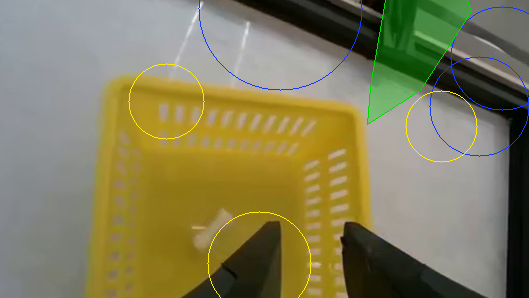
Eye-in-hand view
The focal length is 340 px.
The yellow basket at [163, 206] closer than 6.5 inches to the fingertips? yes
